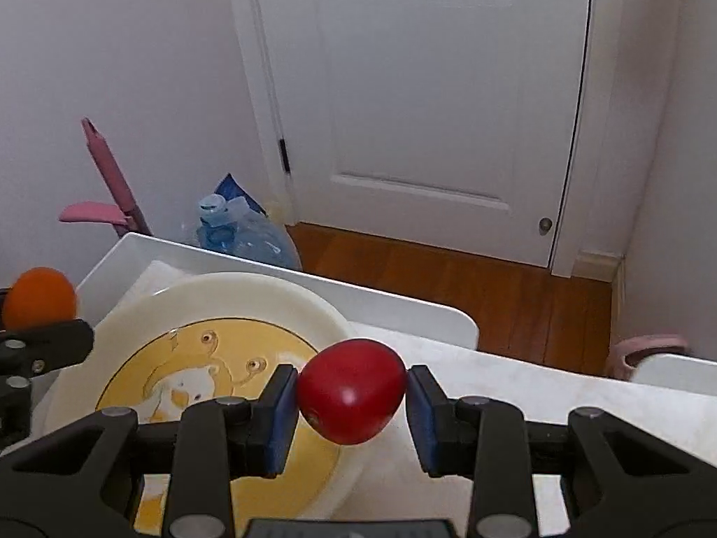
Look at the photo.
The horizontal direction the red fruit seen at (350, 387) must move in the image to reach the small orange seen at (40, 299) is left.
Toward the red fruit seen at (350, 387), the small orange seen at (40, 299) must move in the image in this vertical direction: down.
